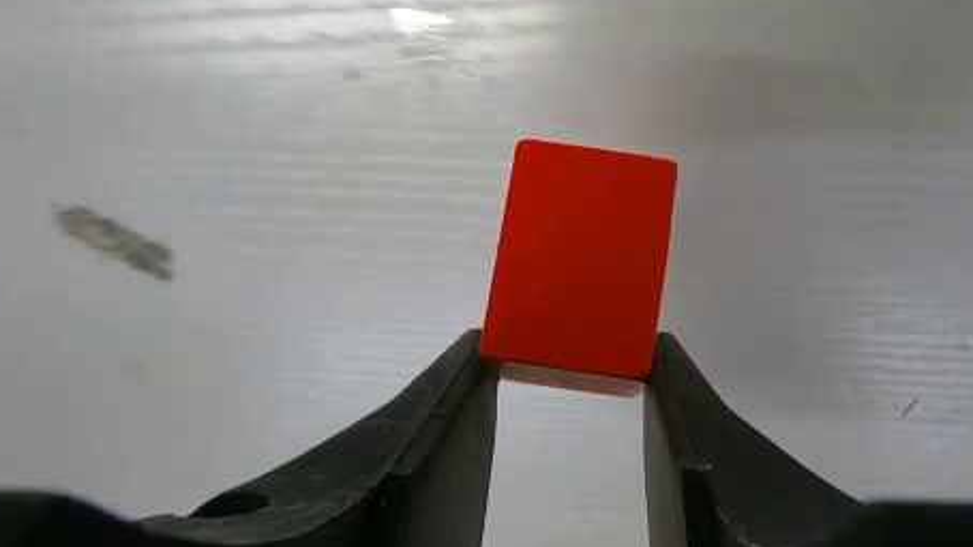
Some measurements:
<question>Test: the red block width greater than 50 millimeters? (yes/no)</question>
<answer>No.</answer>
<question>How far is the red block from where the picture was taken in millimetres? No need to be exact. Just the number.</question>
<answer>128</answer>
